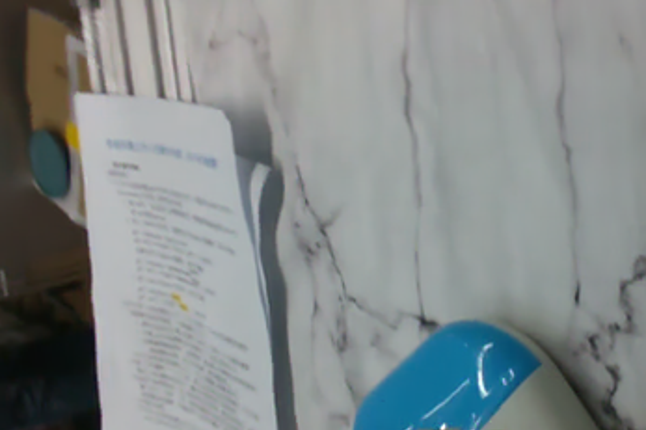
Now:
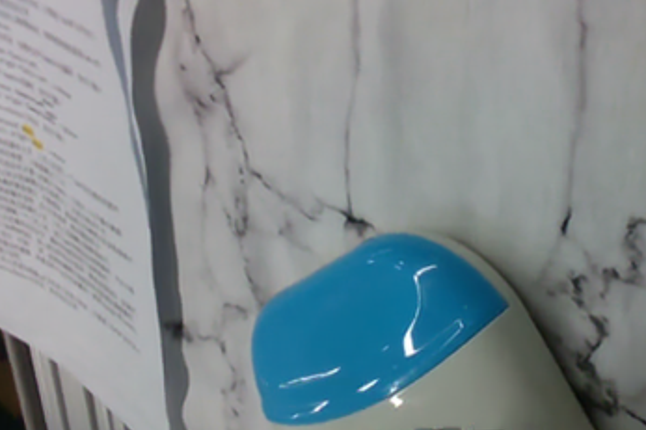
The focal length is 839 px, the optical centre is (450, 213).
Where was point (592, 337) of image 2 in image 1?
[610, 384]
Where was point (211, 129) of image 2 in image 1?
[317, 269]
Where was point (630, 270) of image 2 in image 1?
[627, 322]
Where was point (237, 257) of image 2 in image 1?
[339, 371]
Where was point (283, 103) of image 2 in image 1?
[369, 239]
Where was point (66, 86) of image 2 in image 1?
[208, 255]
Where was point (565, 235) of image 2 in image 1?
[578, 304]
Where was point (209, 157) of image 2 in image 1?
[316, 292]
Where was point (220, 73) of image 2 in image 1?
[323, 225]
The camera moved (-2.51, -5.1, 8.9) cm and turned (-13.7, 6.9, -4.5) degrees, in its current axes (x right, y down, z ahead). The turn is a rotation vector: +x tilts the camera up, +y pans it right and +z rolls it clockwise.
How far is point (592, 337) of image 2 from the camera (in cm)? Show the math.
In image 1: (610, 384)
Lens distortion: small
Without the rotation = (610, 384) rotated by (13.7, -6.9, 4.5) degrees = (499, 188)
Shift in y = 188 - 337 = -149 px
Pixels from centre = 188 - 213 = -25 px
Depth = (focal length * move down - pixels from centre * move ahead) / shift = (839 * (-5.1) - (-25) * 8.9) / (-149) = (-4278.9 - (-222.5)) / (-149) = -4056.4 / (-149) = 27.2 cm
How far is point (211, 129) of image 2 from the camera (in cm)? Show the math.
In image 1: (317, 269)
Lens distortion: small
Without the rotation = (317, 269) rotated by (13.7, -6.9, 4.5) degrees = (212, 50)
Shift in y = 50 - 129 = -79 px
Pixels from centre = 50 - 213 = -163 px
Depth = (focal length * move down - pixels from centre * move ahead) / shift = (839 * (-5.1) - (-163) * 8.9) / (-79) = (-4278.9 - (-1450.7)) / (-79) = -2828.2 / (-79) = 35.8 cm
